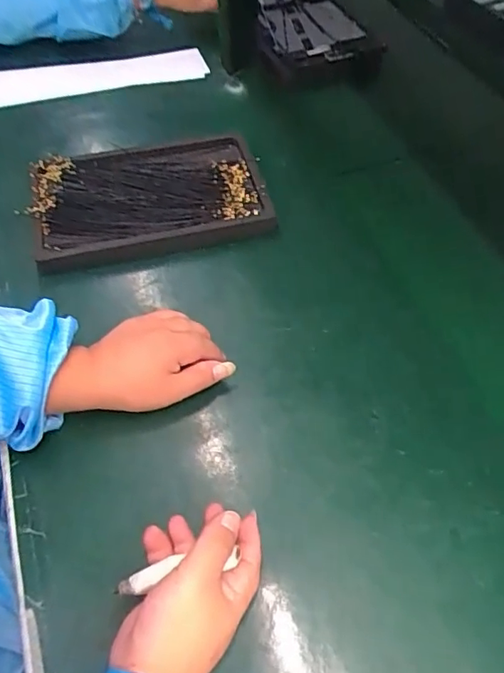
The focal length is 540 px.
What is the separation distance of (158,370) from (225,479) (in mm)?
101

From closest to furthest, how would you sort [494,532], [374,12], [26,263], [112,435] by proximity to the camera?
[494,532] → [112,435] → [26,263] → [374,12]

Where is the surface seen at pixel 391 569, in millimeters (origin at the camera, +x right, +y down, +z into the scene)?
(100, 166, 385)

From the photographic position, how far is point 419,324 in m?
0.511

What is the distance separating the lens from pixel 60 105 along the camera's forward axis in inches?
27.16

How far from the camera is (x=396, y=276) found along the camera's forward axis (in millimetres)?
543

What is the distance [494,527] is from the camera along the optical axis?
1.300 feet

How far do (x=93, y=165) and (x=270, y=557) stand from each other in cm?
45.1

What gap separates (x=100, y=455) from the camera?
43.3 cm

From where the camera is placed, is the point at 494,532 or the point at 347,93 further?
the point at 347,93

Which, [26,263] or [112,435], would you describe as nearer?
[112,435]

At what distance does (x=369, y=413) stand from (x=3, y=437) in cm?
29.0

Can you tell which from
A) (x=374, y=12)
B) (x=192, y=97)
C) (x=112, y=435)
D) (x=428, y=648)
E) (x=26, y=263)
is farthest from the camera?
(x=374, y=12)

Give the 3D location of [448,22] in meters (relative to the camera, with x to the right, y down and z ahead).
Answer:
(0.332, -0.529, 0.906)

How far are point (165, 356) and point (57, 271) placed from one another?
0.166 m

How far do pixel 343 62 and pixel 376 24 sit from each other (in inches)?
15.47

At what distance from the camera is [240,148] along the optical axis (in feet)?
2.047

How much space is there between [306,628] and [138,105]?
0.628 metres

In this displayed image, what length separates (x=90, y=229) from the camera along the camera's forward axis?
0.553 meters

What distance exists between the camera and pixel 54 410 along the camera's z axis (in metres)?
0.427

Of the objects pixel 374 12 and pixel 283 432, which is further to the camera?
pixel 374 12

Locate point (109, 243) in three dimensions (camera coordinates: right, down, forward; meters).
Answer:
(-0.142, -0.093, 0.537)

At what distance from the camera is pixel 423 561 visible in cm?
38.7
